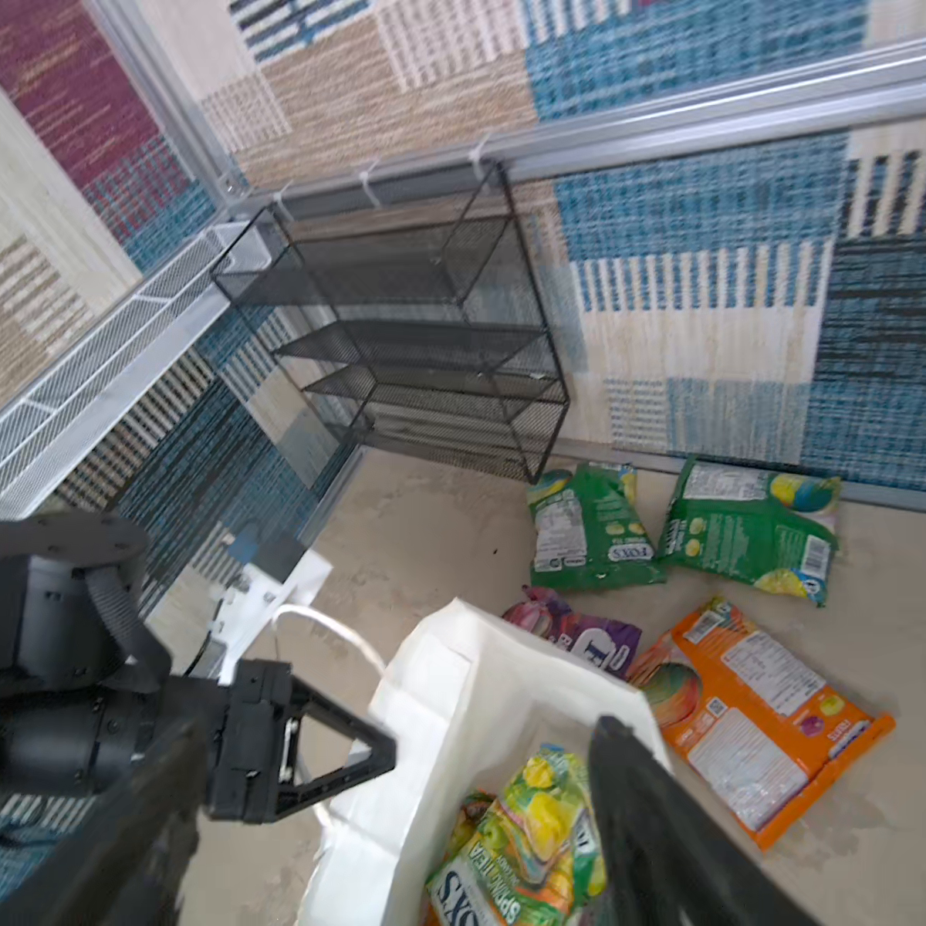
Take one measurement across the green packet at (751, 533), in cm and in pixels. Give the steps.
Actual size ≈ 11.7 cm
Edges: (740, 581), (767, 470)
Size in pixels = √((767 − 740)² + (581 − 470)²) = 114 px
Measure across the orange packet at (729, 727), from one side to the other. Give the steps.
Actual size ≈ 12.4 cm
Edges: (691, 765), (799, 661)
Size in pixels = √((799 − 691)² + (765 − 661)²) = 150 px
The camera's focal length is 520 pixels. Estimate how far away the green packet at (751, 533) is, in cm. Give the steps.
Distance from the camera = focal length × actual size / size in pixels = 520 × 11.7 / 114 = 53.4 cm
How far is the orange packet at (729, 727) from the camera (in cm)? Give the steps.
Distance from the camera = focal length × actual size / size in pixels = 520 × 12.4 / 150 = 43.0 cm
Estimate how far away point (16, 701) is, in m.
0.230
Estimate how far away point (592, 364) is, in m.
0.630
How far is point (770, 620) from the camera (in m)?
0.495
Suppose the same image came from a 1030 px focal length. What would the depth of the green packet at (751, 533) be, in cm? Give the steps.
Distance from the camera = focal length × actual size / size in pixels = 1030 × 11.7 / 114 = 105.7 cm
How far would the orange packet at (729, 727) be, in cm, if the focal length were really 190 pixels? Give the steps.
Distance from the camera = focal length × actual size / size in pixels = 190 × 12.4 / 150 = 15.7 cm
